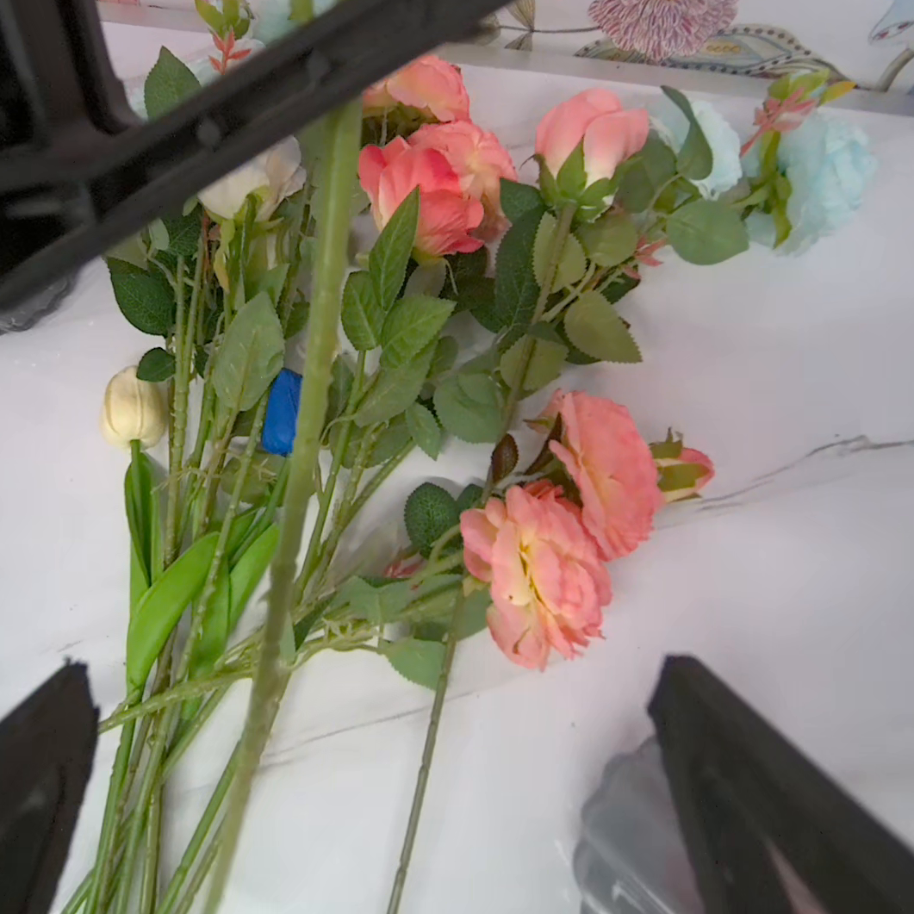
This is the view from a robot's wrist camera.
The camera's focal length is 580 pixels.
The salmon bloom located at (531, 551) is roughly 2 inches across.
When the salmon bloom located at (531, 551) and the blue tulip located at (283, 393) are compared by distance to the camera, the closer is the salmon bloom.
